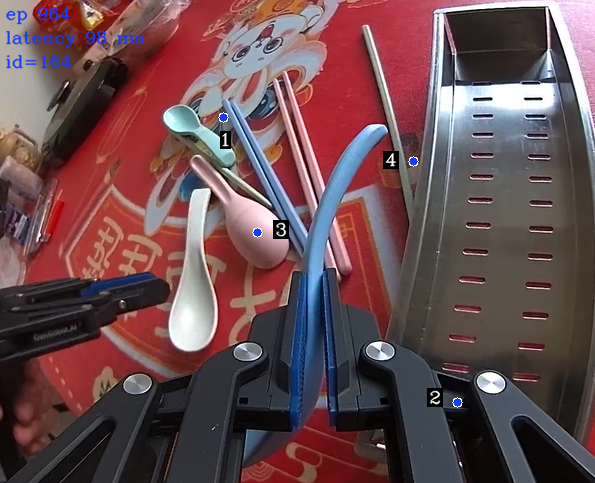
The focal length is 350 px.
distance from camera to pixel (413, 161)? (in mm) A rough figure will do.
I'd say 216 millimetres.
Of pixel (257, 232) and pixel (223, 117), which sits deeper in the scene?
Pixel (223, 117), it's more distant.
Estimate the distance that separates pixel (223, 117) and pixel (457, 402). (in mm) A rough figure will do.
About 344 millimetres apart.
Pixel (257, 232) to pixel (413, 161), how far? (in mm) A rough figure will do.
~114 millimetres
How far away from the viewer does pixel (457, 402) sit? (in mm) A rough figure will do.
Depth: 67 millimetres.
